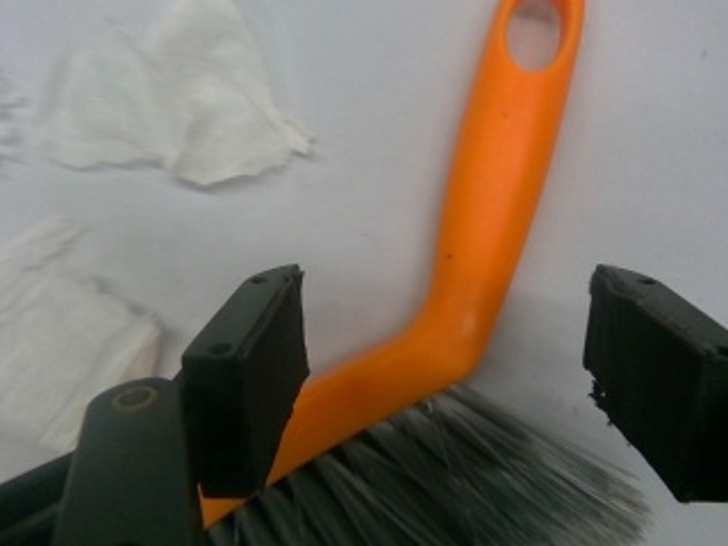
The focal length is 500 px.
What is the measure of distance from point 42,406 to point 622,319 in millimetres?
149

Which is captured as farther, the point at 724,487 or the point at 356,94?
the point at 356,94

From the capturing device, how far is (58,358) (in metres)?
0.140

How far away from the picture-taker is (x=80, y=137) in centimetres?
14.8

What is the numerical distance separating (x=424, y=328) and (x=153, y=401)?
0.229ft

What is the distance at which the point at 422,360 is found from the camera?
0.121m

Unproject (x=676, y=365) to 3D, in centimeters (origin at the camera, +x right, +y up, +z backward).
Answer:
(4.5, -1.3, -6.8)

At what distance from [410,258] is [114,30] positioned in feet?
0.352

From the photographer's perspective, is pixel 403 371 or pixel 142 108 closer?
pixel 403 371

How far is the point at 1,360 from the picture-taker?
145mm

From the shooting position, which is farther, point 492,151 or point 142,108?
point 142,108

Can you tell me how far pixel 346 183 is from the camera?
14.0cm

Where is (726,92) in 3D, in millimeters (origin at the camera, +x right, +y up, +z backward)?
(98, 49, -125)

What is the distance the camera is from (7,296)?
0.148 meters

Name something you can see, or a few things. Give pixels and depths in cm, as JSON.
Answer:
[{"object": "brush", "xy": [490, 228], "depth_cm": 11.9}, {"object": "white tissue", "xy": [183, 103], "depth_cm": 14.1}]

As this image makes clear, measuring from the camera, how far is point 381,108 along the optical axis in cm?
13.8

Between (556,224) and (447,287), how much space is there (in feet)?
0.124

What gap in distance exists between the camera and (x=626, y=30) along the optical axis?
129 mm
